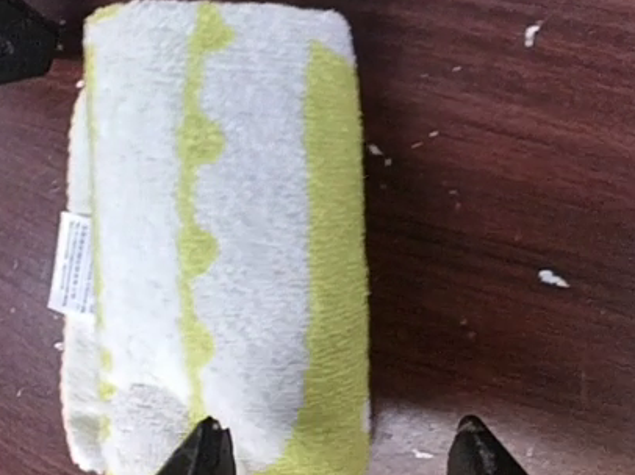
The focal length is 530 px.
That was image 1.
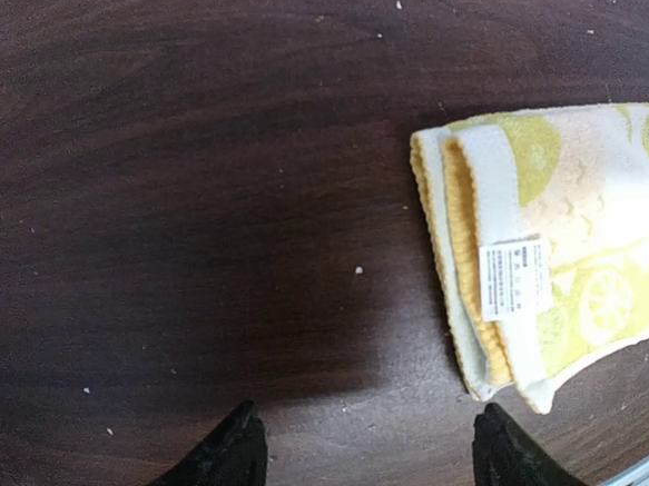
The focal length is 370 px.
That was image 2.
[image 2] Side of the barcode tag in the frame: right.
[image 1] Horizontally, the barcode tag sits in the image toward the left.
